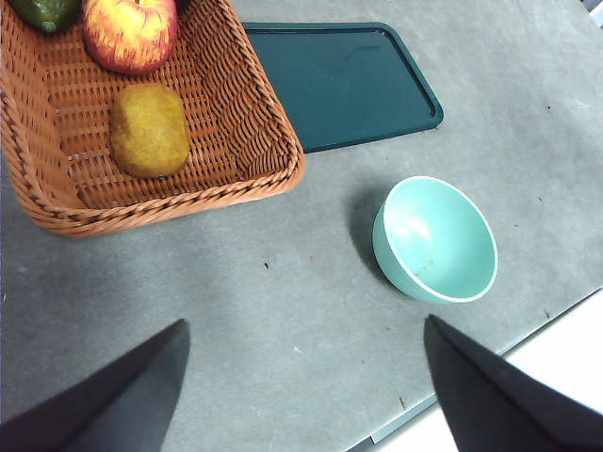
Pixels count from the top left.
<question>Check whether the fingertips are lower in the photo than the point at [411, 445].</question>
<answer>No.</answer>
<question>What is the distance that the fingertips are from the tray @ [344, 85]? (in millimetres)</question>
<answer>roughly 416 millimetres</answer>
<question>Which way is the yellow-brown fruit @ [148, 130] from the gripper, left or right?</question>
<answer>I'd say left.</answer>
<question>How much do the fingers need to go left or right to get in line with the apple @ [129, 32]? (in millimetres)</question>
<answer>Roughly 134 millimetres to the left.</answer>
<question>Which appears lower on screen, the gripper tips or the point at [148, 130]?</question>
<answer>The gripper tips are lower in the camera image.</answer>
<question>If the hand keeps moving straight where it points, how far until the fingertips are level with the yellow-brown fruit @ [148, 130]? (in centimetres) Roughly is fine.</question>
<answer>Something like 20 centimetres.</answer>
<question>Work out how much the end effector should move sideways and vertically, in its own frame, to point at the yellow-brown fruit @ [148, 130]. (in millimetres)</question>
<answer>Shift 114 millimetres to the left and 29 millimetres up.</answer>
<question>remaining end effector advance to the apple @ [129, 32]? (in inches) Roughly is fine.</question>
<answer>Roughly 10 inches ahead of the tips.</answer>
